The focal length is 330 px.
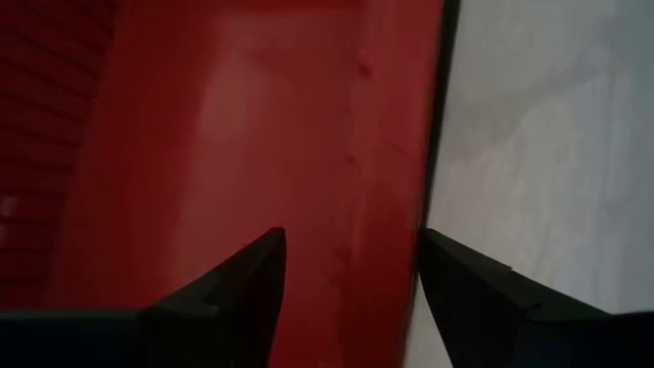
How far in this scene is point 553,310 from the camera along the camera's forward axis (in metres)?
0.057

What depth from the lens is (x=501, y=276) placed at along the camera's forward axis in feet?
0.234

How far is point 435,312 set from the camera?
0.094 metres

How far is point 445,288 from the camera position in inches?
3.44

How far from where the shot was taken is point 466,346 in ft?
0.254

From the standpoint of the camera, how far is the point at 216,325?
53mm

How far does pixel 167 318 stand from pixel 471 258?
0.069 m

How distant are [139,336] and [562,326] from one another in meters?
0.058

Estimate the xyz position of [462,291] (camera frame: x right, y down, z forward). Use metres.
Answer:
(0.032, 0.025, 0.079)

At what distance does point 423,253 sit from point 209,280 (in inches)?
2.46

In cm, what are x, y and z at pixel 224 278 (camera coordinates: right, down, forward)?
(-2.2, 1.9, 7.0)

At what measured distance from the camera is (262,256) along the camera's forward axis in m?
0.082

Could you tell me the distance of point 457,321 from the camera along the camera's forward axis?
0.082 metres

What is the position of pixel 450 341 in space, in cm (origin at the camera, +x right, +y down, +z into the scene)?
(3.1, 4.0, 8.5)

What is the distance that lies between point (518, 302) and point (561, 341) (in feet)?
0.035

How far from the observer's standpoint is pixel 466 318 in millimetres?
78
